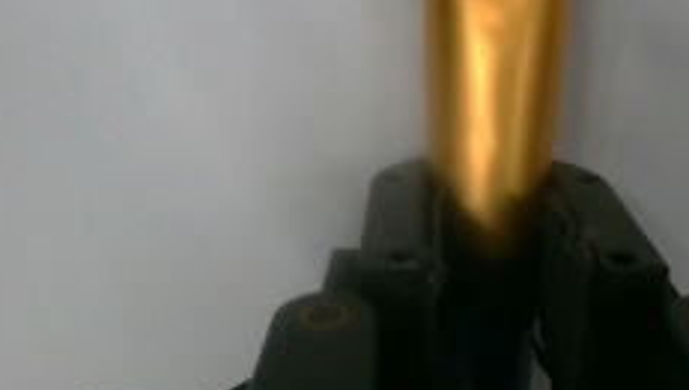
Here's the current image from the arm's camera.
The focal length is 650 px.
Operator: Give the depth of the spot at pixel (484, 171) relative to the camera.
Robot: about 3.3 inches
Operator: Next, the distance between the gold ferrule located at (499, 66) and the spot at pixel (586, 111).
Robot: about 1.3 inches
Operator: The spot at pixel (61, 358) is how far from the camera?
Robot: about 4.7 inches
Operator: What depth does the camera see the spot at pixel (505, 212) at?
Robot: about 3.4 inches
